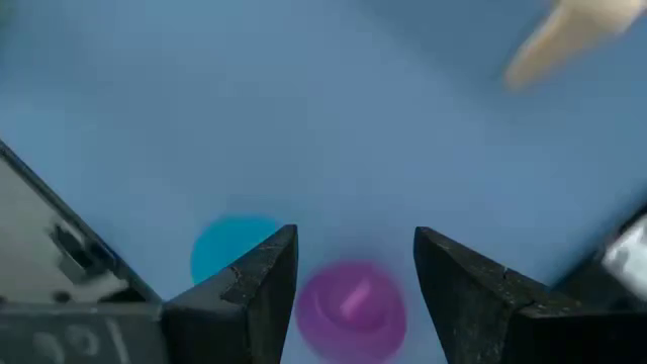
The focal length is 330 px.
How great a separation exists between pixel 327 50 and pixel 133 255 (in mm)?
362

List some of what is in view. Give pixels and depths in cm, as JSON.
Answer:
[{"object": "purple bowl", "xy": [354, 305], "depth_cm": 37.1}]

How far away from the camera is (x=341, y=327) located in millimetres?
371

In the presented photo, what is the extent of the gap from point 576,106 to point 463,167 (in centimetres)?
12.2

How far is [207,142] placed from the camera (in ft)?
1.314

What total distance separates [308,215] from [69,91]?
1.219 ft

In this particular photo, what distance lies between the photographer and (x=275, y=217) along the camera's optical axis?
0.389 m

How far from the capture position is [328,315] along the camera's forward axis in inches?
14.81

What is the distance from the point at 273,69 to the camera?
37.9 centimetres

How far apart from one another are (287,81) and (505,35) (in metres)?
0.236

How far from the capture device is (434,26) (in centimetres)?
34.2

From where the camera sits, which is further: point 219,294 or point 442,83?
point 442,83

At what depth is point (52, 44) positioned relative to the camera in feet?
1.436

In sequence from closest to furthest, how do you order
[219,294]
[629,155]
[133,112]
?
[219,294], [629,155], [133,112]

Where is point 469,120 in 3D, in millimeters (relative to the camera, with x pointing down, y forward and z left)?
(-67, 342, -152)

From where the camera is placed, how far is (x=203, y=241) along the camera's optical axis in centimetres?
40.9

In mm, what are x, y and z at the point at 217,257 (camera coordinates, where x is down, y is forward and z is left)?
(91, 404, 135)
